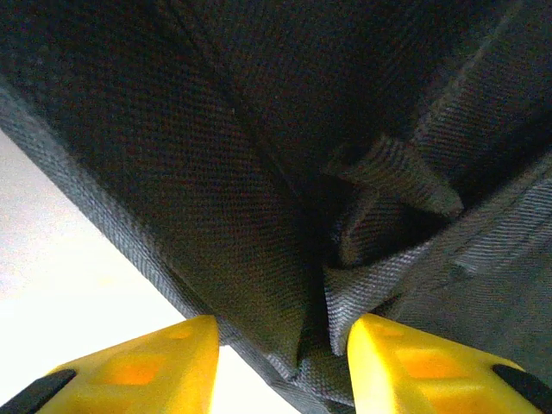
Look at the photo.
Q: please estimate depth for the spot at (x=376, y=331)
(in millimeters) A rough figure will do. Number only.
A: 78
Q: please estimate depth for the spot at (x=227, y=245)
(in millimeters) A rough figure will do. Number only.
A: 80
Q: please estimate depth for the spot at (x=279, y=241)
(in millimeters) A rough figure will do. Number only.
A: 90
